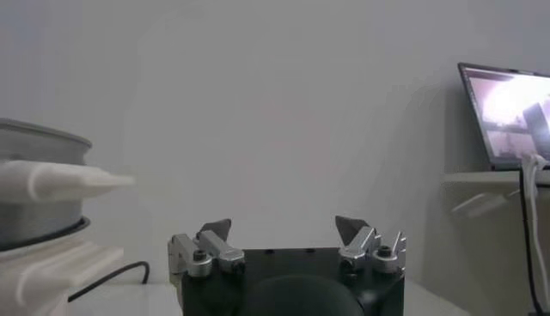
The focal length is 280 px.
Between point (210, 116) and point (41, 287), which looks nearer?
point (41, 287)

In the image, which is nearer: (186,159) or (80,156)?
(80,156)

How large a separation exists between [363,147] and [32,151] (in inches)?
19.50

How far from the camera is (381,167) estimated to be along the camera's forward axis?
21.73 inches

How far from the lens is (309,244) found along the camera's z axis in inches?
20.71

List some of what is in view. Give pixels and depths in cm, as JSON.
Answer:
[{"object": "laptop", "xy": [506, 113], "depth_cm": 52.5}, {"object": "steamer", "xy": [39, 185], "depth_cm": 14.3}]

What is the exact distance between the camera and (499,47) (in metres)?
0.609

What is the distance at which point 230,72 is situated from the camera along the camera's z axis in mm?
519

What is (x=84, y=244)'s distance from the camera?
20.7 cm

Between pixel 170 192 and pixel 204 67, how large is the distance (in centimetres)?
23.3

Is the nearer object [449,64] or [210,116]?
[210,116]

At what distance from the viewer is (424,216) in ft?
1.832

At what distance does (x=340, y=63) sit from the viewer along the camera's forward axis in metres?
0.550

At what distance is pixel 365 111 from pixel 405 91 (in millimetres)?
96

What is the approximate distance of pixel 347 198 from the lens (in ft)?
1.770

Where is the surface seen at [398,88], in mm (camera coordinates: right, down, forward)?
(244, -150, 566)

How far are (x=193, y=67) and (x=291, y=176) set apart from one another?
266mm

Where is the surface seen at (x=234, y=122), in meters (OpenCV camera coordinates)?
(-0.078, -0.074, 0.517)
